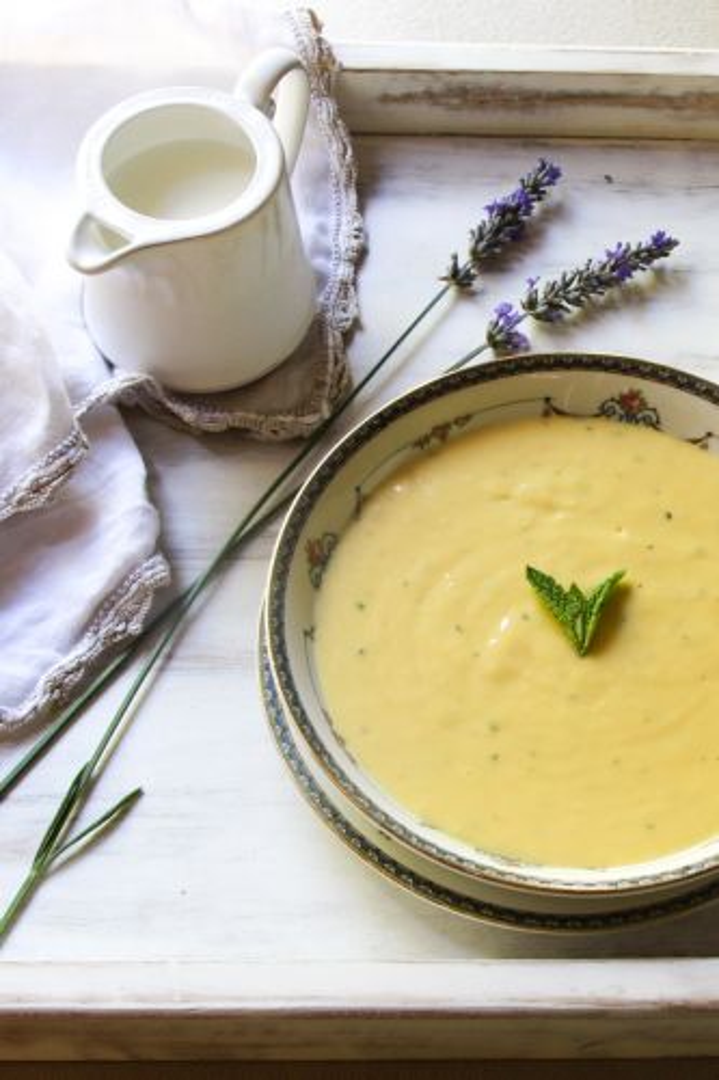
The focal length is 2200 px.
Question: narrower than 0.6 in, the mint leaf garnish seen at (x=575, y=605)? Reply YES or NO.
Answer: NO

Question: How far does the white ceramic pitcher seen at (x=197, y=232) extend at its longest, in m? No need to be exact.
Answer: 0.11 m

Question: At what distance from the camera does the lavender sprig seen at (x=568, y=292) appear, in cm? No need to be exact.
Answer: 74 cm

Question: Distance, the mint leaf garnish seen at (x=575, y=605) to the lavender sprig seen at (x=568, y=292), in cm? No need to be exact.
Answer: 13 cm

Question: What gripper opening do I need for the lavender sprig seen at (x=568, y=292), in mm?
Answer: 12 mm

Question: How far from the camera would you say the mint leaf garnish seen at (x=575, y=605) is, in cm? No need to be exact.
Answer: 65 cm

